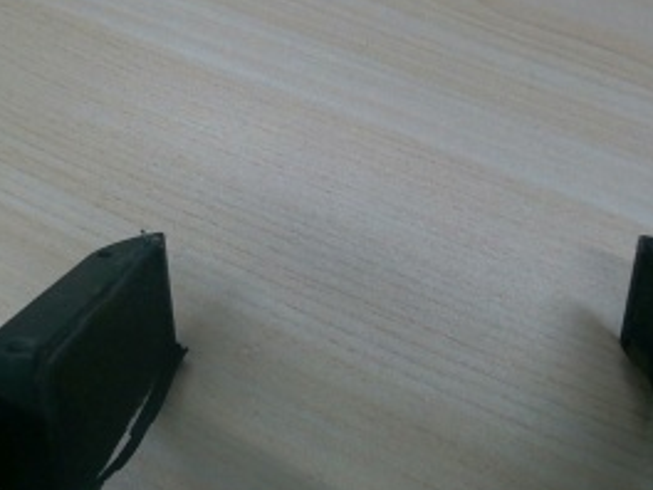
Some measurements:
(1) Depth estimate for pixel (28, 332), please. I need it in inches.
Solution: 2.4
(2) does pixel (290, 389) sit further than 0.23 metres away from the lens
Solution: Nope
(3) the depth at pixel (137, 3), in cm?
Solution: 14.6
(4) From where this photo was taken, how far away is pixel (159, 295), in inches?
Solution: 3.3
